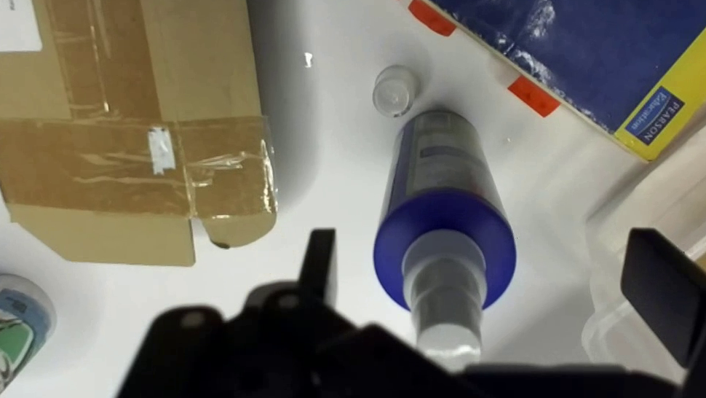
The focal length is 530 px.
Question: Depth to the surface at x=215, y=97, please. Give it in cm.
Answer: Seen from the camera, the surface at x=215, y=97 lies at a depth of 25.5 centimetres.

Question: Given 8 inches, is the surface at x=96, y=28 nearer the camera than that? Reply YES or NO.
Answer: NO

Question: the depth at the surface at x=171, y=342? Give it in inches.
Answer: In this image, the depth of the surface at x=171, y=342 is roughly 4.1 inches.

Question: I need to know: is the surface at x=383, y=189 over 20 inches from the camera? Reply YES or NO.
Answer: NO

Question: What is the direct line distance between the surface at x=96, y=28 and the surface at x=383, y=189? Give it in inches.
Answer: The straight-line distance between the surface at x=96, y=28 and the surface at x=383, y=189 is 6.8 inches.

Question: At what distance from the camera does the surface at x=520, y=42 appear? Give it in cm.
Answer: From where the picture was taken, the surface at x=520, y=42 is about 24.7 centimetres away.

